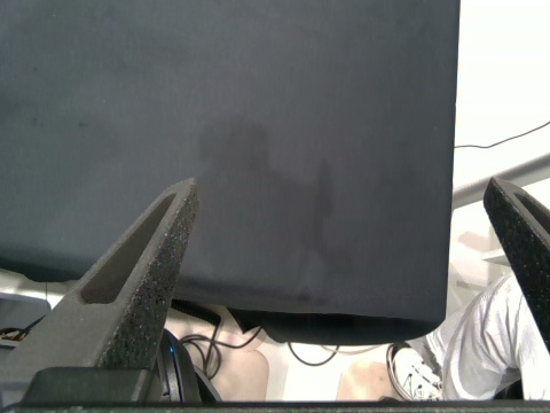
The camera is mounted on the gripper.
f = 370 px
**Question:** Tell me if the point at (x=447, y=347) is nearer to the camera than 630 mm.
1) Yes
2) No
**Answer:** 2

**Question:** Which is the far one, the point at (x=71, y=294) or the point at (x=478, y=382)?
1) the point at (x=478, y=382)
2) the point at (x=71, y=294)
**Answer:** 1

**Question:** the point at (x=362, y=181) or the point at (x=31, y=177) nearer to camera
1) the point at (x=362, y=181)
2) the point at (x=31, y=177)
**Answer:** 2

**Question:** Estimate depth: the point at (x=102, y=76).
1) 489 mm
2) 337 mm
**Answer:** 2

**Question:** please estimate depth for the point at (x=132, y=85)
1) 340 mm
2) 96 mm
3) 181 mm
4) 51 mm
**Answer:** 1

